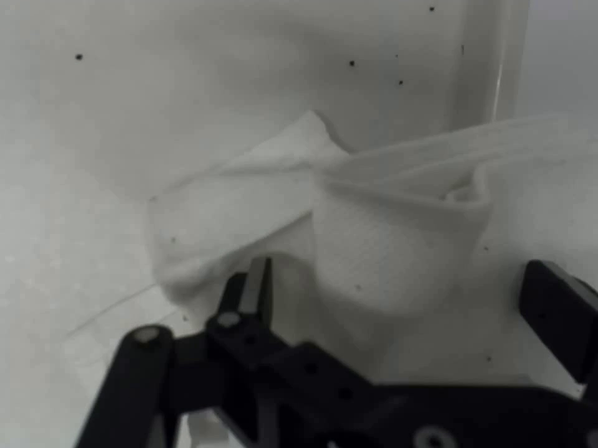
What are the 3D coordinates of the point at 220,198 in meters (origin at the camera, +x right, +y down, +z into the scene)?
(-0.027, -0.009, 0.156)

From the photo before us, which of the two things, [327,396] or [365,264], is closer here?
[327,396]

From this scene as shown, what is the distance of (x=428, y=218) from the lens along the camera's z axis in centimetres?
12.6

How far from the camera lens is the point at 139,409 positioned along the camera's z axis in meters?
0.084

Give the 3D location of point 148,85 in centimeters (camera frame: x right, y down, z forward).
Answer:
(-5.9, -5.5, 18.2)

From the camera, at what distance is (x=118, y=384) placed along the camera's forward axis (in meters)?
0.091

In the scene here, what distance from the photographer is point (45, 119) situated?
0.177 m

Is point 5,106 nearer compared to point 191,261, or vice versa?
point 191,261

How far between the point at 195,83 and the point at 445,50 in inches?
4.29

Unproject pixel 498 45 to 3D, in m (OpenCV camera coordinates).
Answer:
(0.081, -0.072, 0.184)

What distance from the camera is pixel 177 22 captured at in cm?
18.2

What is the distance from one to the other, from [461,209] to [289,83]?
9.8 centimetres

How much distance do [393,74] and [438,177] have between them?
78mm

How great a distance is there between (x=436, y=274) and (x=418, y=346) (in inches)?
1.19

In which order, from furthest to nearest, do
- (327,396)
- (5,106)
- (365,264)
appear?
1. (5,106)
2. (365,264)
3. (327,396)

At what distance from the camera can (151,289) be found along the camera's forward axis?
0.610 feet

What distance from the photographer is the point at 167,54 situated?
0.182m

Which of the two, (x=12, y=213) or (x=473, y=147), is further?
(x=12, y=213)

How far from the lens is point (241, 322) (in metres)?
0.112

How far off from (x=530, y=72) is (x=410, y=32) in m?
0.064

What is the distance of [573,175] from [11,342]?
21.6cm

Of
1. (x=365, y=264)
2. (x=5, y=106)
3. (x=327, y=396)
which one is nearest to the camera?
(x=327, y=396)

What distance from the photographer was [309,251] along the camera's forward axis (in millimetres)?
152
